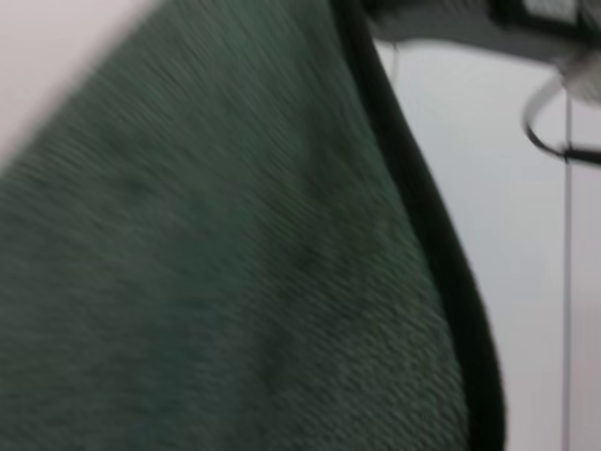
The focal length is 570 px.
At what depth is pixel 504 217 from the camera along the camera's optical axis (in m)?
0.715

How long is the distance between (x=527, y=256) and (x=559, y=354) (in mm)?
133

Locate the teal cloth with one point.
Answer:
(217, 283)

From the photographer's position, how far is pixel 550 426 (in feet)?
2.302

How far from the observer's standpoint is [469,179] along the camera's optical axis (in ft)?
2.257

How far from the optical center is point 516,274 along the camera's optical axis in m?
0.709

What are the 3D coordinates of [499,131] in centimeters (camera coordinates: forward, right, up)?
(73.6, 26.2, 12.4)

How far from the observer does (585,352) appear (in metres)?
0.743

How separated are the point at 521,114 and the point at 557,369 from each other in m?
0.335

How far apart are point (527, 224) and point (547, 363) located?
175 millimetres

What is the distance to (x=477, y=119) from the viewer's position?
0.716 metres

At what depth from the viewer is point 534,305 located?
2.366 feet

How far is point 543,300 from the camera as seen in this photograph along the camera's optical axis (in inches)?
28.84

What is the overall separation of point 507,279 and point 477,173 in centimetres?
13.4

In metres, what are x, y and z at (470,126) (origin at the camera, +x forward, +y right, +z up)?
(0.707, 0.217, 0.125)
